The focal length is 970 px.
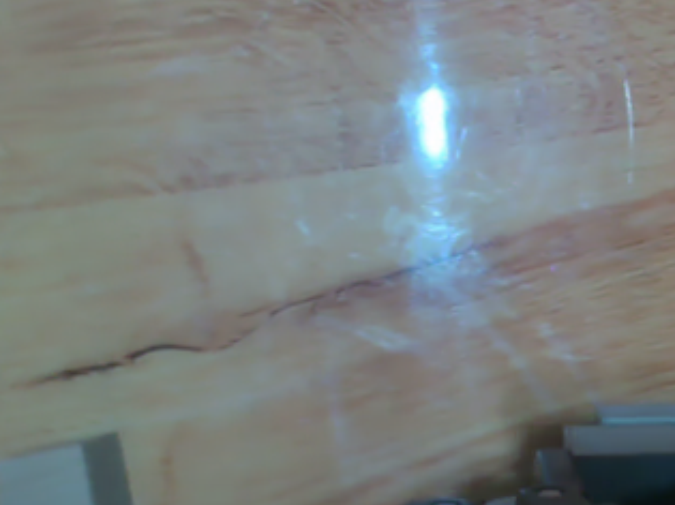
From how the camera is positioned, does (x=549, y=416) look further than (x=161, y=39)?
No

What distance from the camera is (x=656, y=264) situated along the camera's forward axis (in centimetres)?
32.2

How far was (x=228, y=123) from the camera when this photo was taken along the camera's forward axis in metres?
0.345

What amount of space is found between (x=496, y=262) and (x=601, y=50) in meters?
0.082

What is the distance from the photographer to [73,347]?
0.351 metres

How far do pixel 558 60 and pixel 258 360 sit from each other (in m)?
0.147

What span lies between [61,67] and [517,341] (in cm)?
18.4

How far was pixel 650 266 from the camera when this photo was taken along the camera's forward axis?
322 mm

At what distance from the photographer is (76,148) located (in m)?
0.352

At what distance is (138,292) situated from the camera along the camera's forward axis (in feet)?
1.142

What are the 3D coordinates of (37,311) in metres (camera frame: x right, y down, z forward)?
(-0.102, 0.020, 0.353)

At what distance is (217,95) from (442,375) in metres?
0.125

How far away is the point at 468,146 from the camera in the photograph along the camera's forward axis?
0.332 metres

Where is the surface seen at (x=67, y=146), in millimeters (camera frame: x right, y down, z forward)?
(-92, -37, 353)

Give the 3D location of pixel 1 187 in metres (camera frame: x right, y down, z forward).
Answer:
(-0.114, -0.023, 0.356)

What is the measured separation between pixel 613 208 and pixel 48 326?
0.199 m

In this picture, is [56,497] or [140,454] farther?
[140,454]

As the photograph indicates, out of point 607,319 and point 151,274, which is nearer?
point 607,319

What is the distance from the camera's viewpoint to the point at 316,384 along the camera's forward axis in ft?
1.111

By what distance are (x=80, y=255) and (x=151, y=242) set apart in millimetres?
25

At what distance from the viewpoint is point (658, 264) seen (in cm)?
32.2
